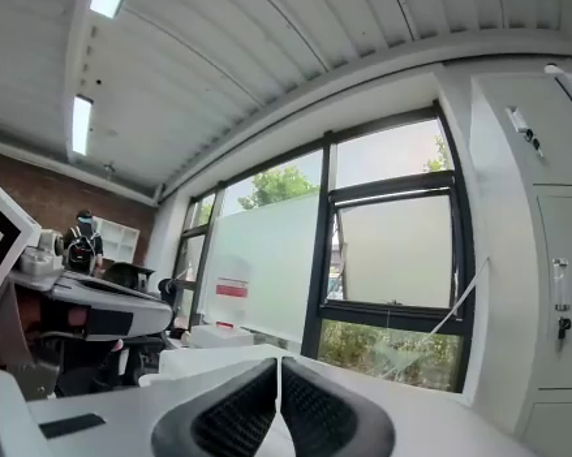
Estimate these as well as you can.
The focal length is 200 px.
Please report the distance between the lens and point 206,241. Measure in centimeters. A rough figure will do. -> 247 cm.
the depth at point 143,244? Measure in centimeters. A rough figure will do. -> 324 cm.
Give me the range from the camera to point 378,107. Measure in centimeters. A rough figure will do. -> 141 cm.
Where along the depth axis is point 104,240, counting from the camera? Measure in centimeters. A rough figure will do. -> 268 cm.
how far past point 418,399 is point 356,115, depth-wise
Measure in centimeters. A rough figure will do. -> 135 cm.
